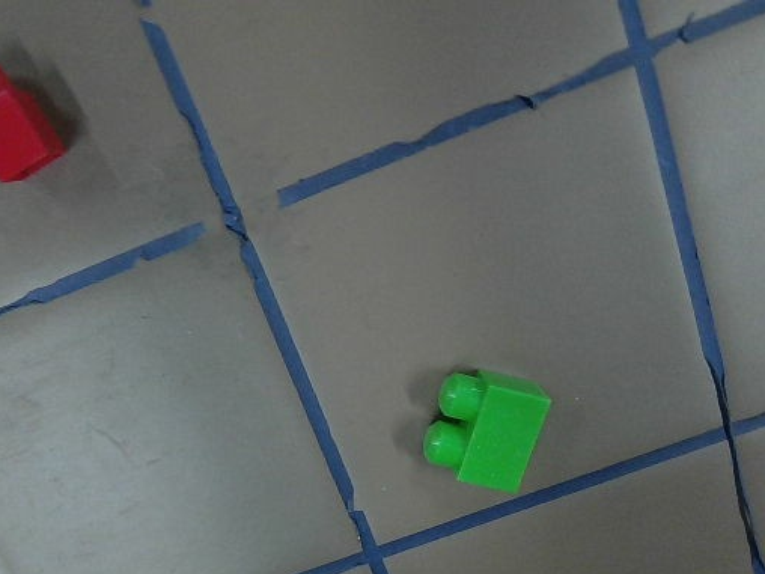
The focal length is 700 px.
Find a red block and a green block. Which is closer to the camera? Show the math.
Red block: pixel (9, 127), depth ≈ 36.0 cm
Green block: pixel (497, 413), depth ≈ 40.2 cm
Depths: 36.0 < 40.2
Closer to the camera: red block
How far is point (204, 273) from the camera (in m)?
0.413
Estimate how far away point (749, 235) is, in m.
0.402
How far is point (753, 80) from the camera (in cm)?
37.7
